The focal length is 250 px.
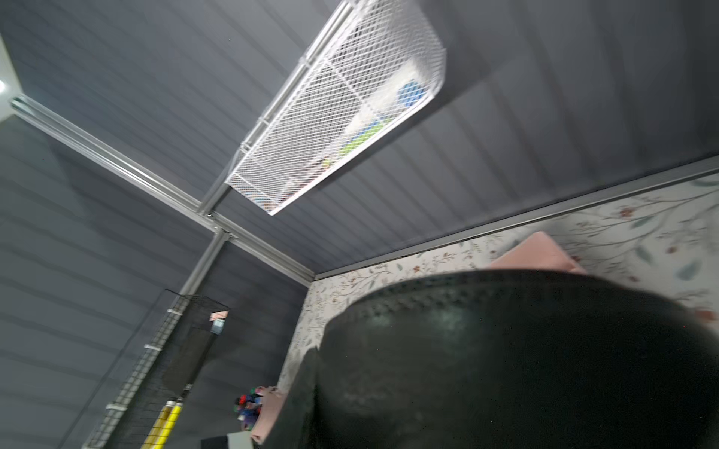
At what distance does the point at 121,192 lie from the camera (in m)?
0.70

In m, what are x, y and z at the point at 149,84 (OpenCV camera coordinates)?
(-0.403, -0.256, 0.508)

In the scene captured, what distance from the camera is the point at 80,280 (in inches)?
23.84

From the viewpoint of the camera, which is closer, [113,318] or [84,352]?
[84,352]

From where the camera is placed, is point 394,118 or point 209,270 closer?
point 394,118

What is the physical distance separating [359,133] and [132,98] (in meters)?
0.54

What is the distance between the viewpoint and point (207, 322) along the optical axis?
0.68m

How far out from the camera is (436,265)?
0.59 m

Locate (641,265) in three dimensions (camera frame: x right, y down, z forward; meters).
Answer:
(0.391, 0.057, 0.335)

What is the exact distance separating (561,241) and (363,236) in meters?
0.44

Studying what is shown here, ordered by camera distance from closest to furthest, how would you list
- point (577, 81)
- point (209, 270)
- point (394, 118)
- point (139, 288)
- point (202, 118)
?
point (394, 118) < point (577, 81) < point (202, 118) < point (139, 288) < point (209, 270)

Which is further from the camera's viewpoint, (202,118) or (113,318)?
(113,318)

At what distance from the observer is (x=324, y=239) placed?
793 mm

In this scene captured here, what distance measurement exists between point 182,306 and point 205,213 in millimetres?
264

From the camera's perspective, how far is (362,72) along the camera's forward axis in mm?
305

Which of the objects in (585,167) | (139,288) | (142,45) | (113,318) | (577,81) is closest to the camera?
(577,81)

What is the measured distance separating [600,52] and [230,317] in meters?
0.96

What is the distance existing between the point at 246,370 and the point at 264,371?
5.8 cm

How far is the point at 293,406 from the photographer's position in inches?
2.67

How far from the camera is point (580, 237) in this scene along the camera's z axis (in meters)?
0.40

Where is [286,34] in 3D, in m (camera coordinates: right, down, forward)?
(-0.093, -0.260, 0.379)

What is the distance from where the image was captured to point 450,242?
592 mm

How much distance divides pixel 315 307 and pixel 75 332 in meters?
0.59
